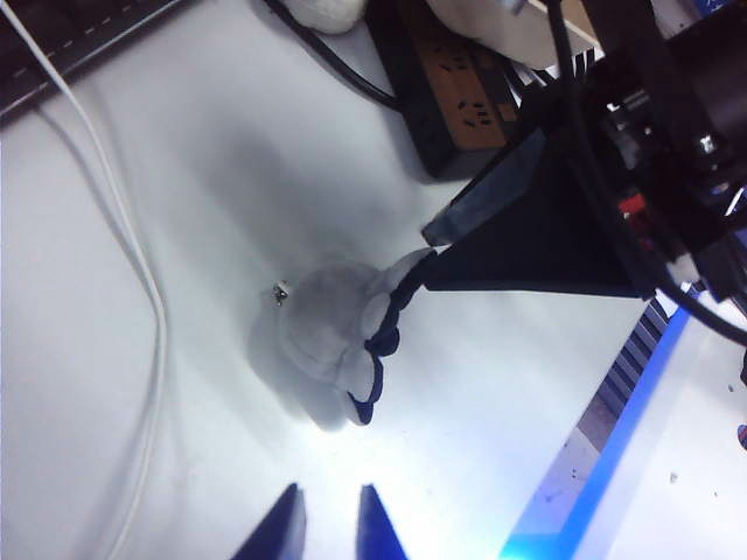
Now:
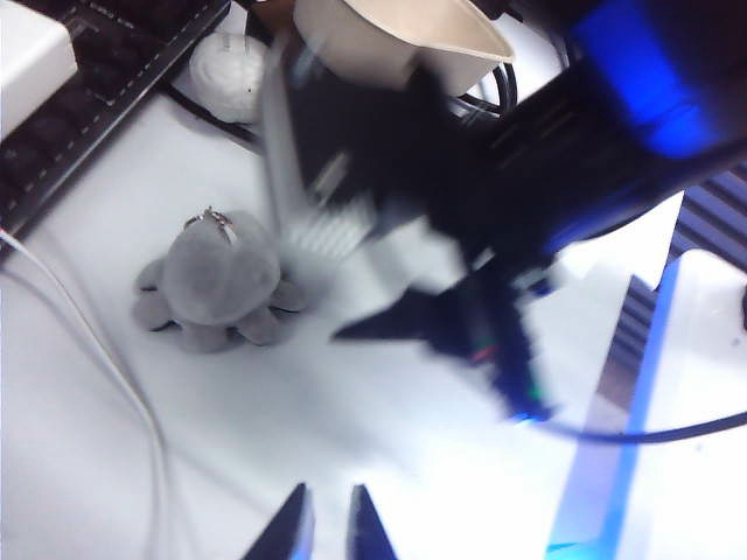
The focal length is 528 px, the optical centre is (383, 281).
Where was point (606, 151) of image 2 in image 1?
moved
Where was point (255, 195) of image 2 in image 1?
[313, 112]
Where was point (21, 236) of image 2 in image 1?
[66, 83]
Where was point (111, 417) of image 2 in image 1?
[122, 296]
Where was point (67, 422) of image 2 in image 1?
[75, 290]
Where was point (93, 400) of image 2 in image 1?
[108, 275]
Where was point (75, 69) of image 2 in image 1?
out of view
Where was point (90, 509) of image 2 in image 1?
[82, 384]
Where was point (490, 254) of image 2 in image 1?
moved
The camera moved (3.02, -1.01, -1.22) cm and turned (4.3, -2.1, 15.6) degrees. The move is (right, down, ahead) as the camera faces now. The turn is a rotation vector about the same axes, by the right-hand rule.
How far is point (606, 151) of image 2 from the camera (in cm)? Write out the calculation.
In image 1: it moved, so can't triangulate
Depth ≈ 17.4 cm
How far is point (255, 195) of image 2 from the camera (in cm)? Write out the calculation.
In image 1: (313, 112)
Lens distortion: small
Without the rotation = (313, 112) rotated by (-4.3, 2.1, -15.6) degrees = (297, 177)
Shift in x = 297 - 255 = 42 px
Pixels from centre = 297 - 383 = -86 px
Depth = (focal length · move right - pixels from centre · move ahead) / shift = (528 · 3.02 - (-86) · (-1.22)) / 42 = (1594.56 - 104.92) / 42 = 1489.64 / 42 = 35.5 cm
